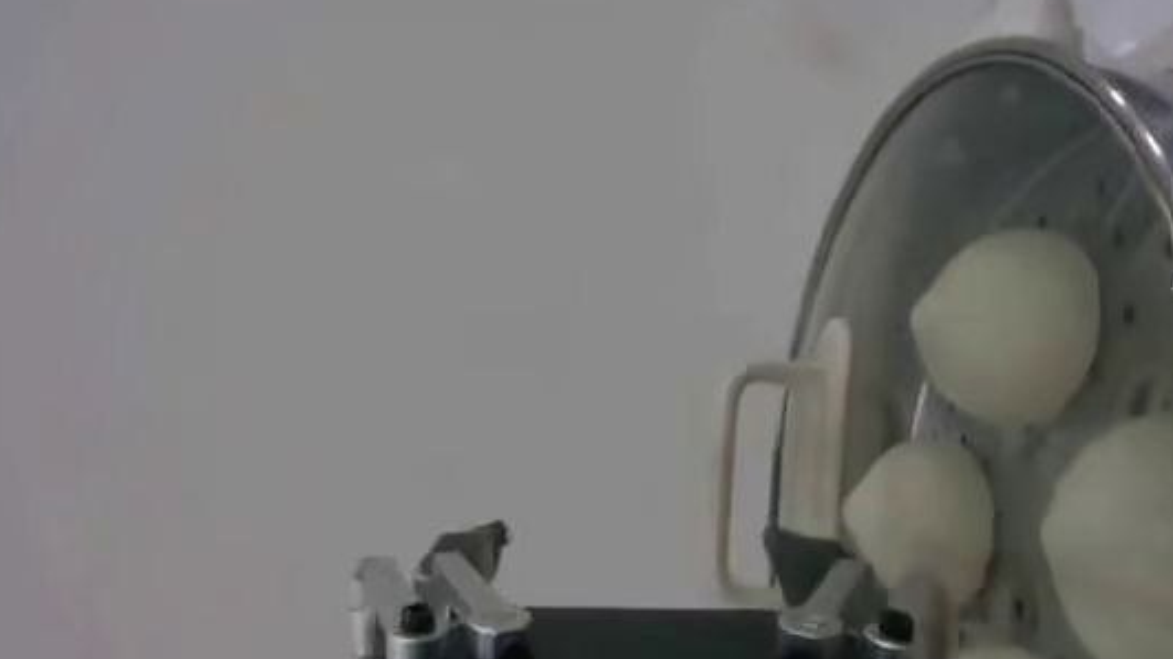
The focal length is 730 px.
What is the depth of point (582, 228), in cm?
61.1
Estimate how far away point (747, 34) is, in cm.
60.5
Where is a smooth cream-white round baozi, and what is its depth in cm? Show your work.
Location: (1006, 317)
Edge pixels: (955, 401), (1073, 244)
Apparent size = √((1073 − 955)² + (401 − 244)²) = 196 px
Real size ≈ 6.8 cm
Distance = focal length × real size ÷ apparent size = 730 × 6.8 ÷ 196 = 25.3 cm
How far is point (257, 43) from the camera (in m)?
0.614
